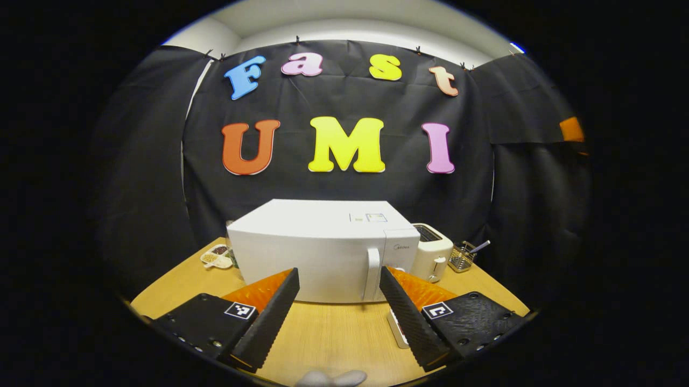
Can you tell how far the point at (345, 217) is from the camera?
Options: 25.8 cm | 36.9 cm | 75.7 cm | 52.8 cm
36.9 cm

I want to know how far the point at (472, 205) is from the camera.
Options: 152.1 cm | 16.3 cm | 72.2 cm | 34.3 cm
72.2 cm

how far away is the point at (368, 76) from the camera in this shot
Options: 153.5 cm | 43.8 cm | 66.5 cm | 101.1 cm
66.5 cm

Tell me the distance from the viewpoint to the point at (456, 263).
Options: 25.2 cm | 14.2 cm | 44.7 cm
44.7 cm

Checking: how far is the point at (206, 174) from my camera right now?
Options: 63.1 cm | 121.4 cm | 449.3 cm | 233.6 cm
63.1 cm

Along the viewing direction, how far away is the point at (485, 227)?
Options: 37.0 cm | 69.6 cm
69.6 cm

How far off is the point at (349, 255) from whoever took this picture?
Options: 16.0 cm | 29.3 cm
29.3 cm

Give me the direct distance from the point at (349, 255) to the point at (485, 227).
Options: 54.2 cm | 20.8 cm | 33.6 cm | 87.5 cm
87.5 cm

